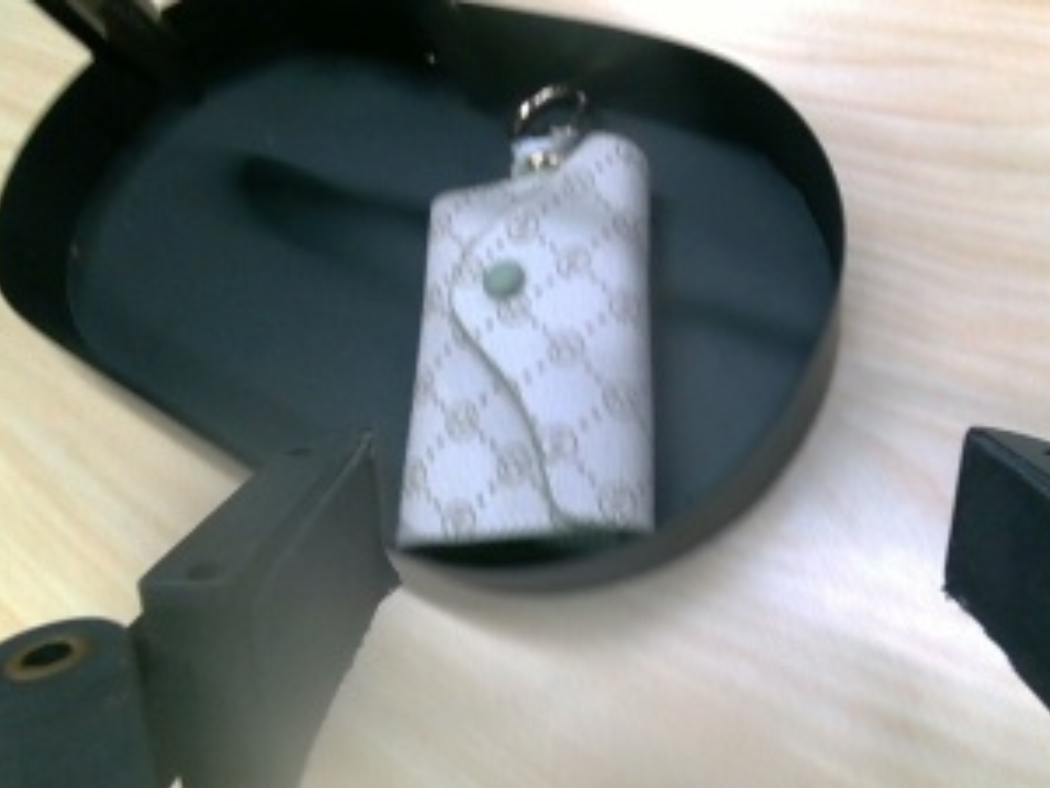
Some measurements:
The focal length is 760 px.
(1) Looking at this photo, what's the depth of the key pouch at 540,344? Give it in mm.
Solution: 178
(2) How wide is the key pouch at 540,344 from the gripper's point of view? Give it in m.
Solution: 0.059
